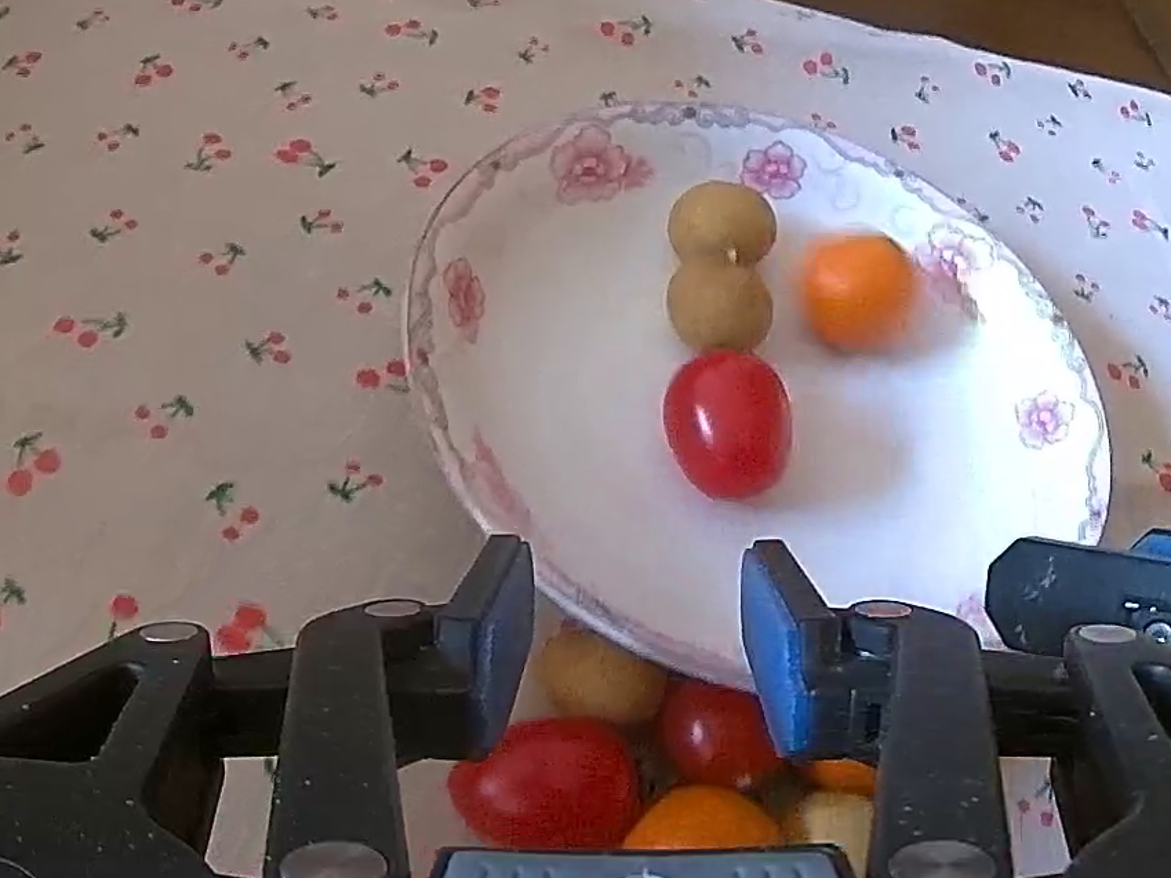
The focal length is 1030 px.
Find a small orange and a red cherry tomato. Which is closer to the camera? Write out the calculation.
Small orange: pixel (857, 280), depth: about 27.3 cm
Red cherry tomato: pixel (727, 416), depth: about 23.9 cm
Comparison: 23.9 < 27.3
Answer: red cherry tomato
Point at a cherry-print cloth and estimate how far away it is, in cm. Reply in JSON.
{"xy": [44, 360], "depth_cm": 22.6}
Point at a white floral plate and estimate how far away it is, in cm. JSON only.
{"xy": [957, 448], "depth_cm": 27.6}
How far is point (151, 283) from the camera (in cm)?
25.2
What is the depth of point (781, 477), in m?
0.259
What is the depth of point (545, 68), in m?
0.358
